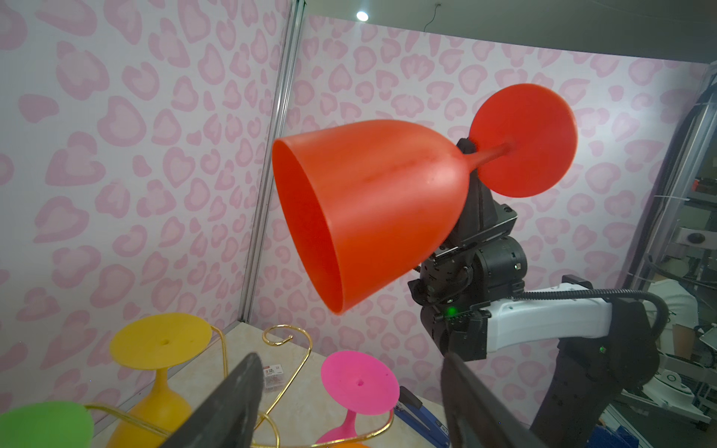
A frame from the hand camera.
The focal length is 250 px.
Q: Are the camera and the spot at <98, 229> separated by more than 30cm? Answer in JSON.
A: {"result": true}
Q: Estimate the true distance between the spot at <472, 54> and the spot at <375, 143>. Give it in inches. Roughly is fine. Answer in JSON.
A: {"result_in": 30}
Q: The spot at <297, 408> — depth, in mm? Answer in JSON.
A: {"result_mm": 585}
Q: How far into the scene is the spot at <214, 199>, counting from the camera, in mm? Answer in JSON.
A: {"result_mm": 634}
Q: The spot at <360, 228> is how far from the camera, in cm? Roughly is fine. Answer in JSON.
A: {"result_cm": 10}
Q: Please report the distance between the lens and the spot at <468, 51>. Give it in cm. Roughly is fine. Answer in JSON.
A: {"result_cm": 68}
